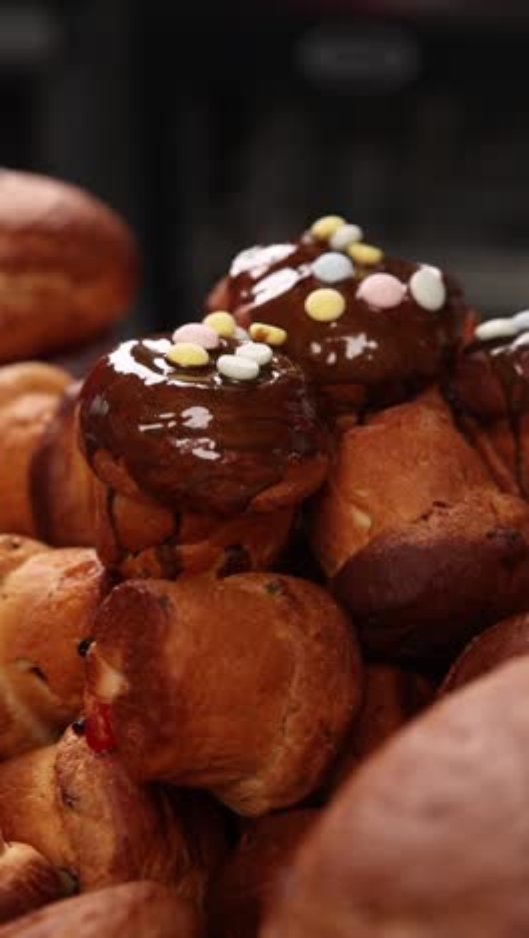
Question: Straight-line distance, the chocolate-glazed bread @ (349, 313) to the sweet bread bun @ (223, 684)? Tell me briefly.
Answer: approx 0.149 m

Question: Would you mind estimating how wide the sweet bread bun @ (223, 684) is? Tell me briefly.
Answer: Just about 0.088 m.

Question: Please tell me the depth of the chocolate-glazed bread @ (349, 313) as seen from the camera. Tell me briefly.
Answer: About 0.765 m.

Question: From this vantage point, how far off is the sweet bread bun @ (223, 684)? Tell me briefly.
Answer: About 0.695 m.

